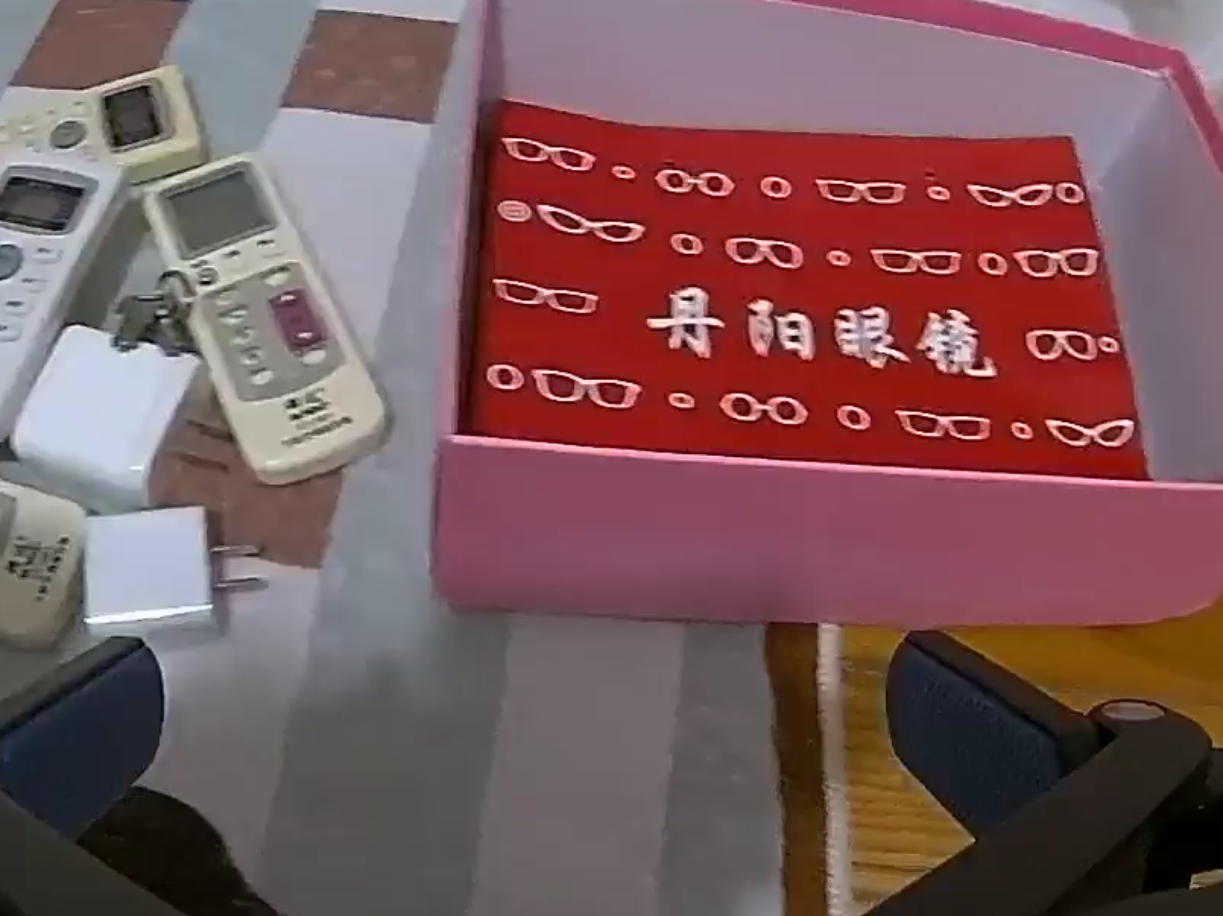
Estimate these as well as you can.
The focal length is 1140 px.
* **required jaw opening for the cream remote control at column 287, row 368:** 5.0 cm.
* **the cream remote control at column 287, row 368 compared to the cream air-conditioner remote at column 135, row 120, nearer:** The cream remote control.
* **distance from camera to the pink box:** 39.5 cm.
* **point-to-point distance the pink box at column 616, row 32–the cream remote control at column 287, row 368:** 16.7 cm.
